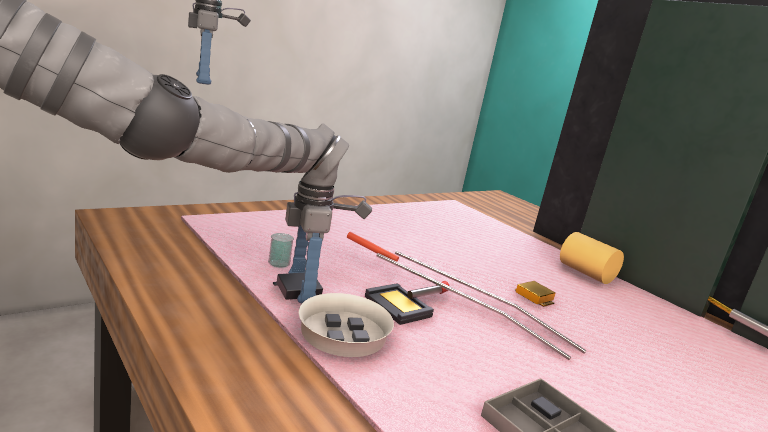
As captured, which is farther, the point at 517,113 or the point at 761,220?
the point at 517,113

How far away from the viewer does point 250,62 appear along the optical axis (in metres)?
2.197

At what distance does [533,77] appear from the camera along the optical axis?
2836mm

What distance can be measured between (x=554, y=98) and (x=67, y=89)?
2550mm

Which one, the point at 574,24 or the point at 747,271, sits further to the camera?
the point at 574,24

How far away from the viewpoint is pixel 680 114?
1.231 m

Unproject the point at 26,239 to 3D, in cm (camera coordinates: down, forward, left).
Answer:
(8.5, 192.8, 128.6)

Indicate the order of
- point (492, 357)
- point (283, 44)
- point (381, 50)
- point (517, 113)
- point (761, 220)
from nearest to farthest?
point (492, 357)
point (761, 220)
point (283, 44)
point (381, 50)
point (517, 113)

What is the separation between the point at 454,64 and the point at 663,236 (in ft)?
6.048

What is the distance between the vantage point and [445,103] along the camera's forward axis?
9.651ft

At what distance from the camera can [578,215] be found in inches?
60.27

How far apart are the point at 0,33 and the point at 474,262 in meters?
1.020

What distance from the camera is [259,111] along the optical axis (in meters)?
2.297

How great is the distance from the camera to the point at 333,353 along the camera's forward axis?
814mm

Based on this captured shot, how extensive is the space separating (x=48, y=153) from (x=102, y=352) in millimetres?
979

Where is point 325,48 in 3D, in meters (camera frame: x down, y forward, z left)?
(-0.744, 2.381, 0.260)

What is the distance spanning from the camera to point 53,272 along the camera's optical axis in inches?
79.63

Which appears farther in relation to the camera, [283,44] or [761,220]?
[283,44]

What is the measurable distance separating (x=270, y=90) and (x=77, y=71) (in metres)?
1.802

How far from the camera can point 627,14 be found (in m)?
1.388

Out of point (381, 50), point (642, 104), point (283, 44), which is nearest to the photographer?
point (642, 104)

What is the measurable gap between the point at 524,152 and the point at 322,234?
2195 mm

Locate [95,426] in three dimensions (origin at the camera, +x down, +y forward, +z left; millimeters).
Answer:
(530, 1348, 726)
